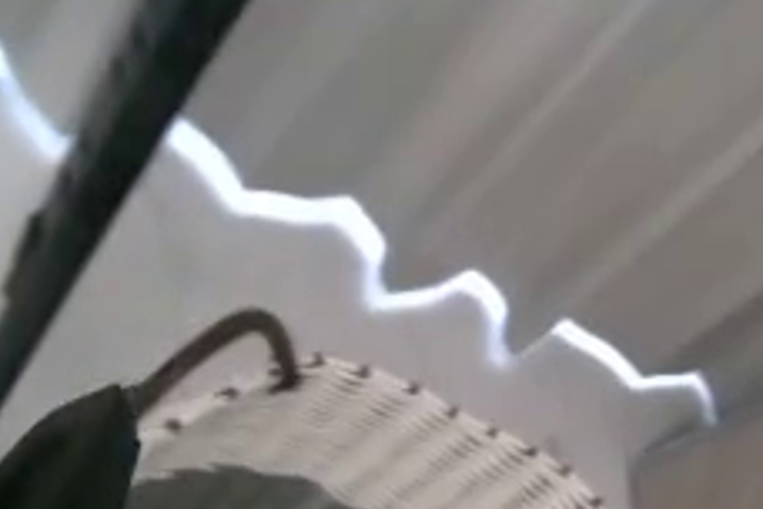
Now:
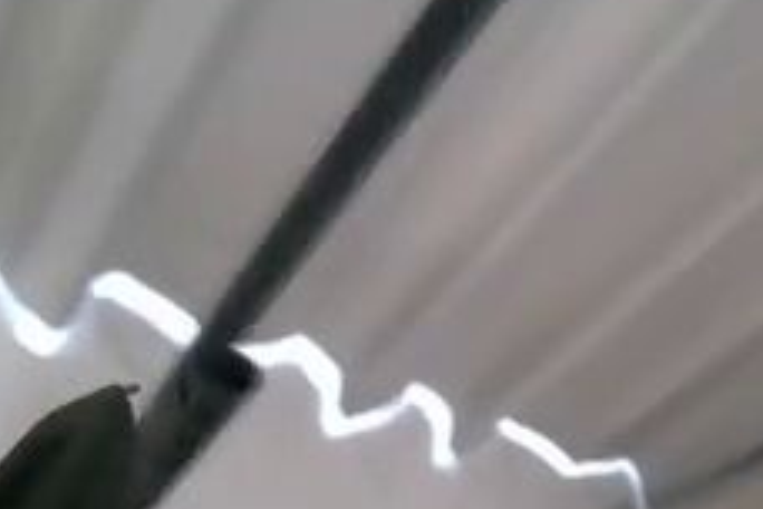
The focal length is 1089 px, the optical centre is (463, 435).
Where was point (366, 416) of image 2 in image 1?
[411, 296]
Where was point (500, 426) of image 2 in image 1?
[558, 327]
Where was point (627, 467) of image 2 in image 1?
[695, 381]
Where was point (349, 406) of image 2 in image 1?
[393, 282]
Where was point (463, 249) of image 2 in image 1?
[539, 76]
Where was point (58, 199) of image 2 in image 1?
out of view
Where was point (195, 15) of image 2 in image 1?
out of view
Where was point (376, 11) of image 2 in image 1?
out of view
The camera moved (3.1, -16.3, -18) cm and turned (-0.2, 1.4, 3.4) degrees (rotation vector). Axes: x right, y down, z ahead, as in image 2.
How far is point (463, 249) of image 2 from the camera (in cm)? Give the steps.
Same point in image 1: (539, 76)
Lens distortion: small
With the camera's turn undone = (539, 76) rotated by (0.2, -1.4, -3.4) degrees = (491, 69)
Shift in y = 69 - 249 = -180 px
Pixels from centre = 69 - 435 = -366 px
Depth = (focal length * move down - pixels from centre * move ahead) / shift = (1089 * (-16.3) - (-366) * (-18)) / (-180) = (-17750.7 - 6588) / (-180) = -24338.7 / (-180) = 135.2 cm
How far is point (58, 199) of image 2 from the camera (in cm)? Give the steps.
Same point in image 1: out of view, so can't triangulate
Depth ~ 124.5 cm
